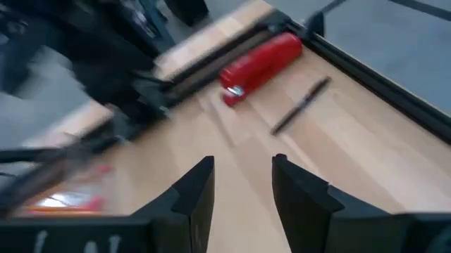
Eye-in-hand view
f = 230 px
The real-world width of the red stapler is close to seven centimetres.
Measured along its longest side, the red stapler is about seventeen centimetres.
From where the picture was taken, the red stapler is about forty-one centimetres away.
